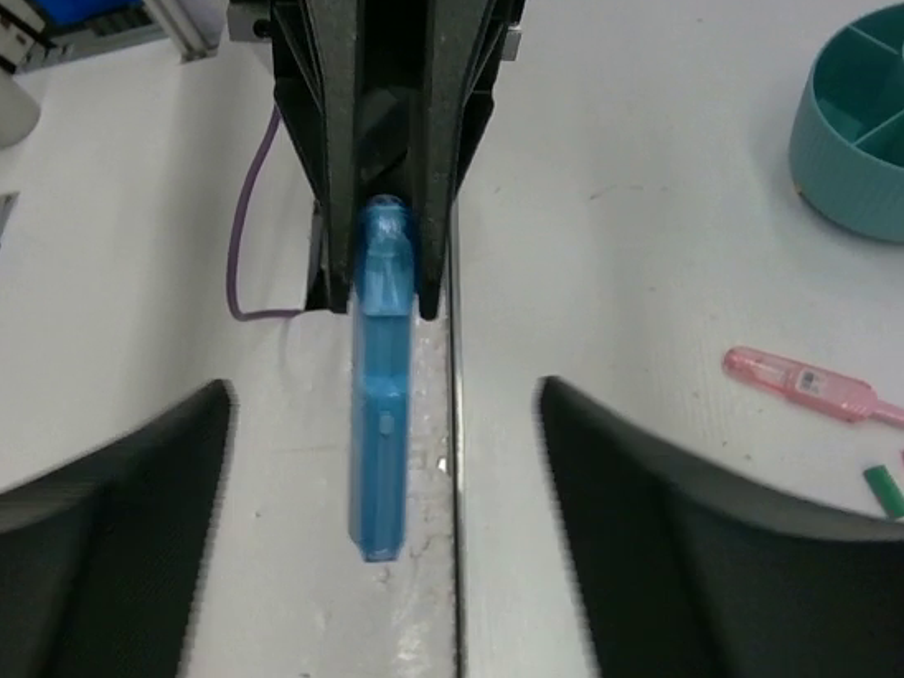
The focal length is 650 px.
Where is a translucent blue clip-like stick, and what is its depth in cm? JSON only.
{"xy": [380, 319], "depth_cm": 12.7}
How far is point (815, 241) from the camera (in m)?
0.47
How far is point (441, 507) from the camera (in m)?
0.45
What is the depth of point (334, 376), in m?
0.52
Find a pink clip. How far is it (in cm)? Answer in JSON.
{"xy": [809, 380], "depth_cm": 41.7}
